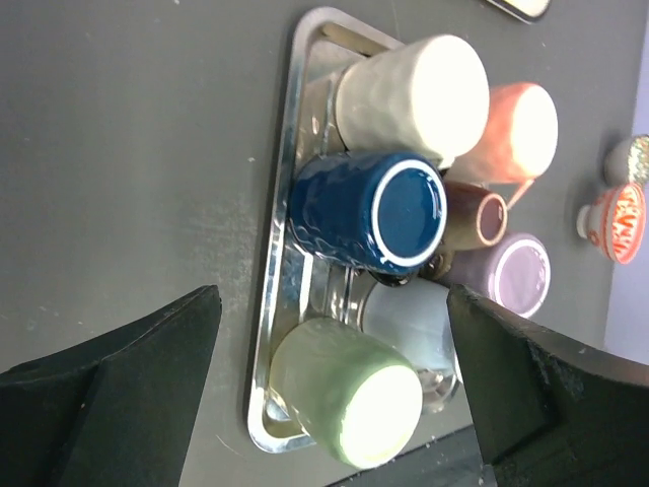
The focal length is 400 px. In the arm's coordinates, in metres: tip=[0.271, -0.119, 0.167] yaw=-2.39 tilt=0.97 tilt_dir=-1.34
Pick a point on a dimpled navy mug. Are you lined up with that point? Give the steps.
Dimpled navy mug: pixel (368, 210)
Where the gripper would land if lowered vertically: (204, 259)
Gap right in the picture ≈ 0.075 m
Gap up in the picture ≈ 0.033 m
Picture right, in the arm's axes = (cos(yaw), sin(yaw)) = (cos(-2.39), sin(-2.39)) = (-0.731, -0.683)
Picture up, in the arm's axes = (-sin(yaw), cos(yaw)) = (0.683, -0.731)
Move = gap right * picture right + gap up * picture up = 0.075 * (-0.731, -0.683) + 0.033 * (0.683, -0.731) = (-0.032, -0.075) m
New position = tip + move = (0.271, -0.119) + (-0.032, -0.075) = (0.239, -0.194) m
Length of the move = sqrt((-0.032)^2 + (-0.075)^2) = 0.082 m
Lined up (within 0.02 m)? 0.082 >= 0.02, so no
